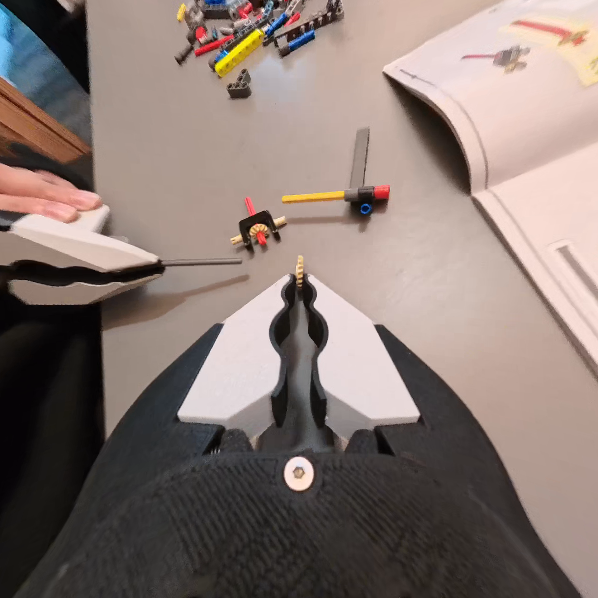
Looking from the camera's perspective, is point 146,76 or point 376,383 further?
point 146,76

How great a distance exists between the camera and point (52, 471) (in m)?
0.17

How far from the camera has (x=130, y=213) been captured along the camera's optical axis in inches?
9.22

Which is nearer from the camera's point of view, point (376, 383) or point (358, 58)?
point (376, 383)

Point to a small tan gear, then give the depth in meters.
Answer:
[300,264], 0.150 meters

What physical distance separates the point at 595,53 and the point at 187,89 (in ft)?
1.01

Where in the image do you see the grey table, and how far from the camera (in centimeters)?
[181, 155], 23.4 centimeters

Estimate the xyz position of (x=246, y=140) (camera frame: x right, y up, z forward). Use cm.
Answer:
(-4.5, 13.4, 21.2)

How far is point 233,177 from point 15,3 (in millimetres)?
1233

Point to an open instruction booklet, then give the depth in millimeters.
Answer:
[517, 135], 126 millimeters

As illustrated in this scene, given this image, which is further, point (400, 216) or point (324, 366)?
point (400, 216)

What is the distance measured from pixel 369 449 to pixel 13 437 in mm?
240

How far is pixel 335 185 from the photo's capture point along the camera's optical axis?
0.561ft

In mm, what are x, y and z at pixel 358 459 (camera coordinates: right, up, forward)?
(12, -33, 52)

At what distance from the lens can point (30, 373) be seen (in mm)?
180

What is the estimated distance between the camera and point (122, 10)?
37.1 cm

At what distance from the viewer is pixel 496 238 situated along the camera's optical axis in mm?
131

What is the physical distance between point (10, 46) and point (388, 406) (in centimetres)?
540.1

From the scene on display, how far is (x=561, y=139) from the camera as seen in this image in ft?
0.41

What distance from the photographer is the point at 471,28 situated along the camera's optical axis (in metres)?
0.16
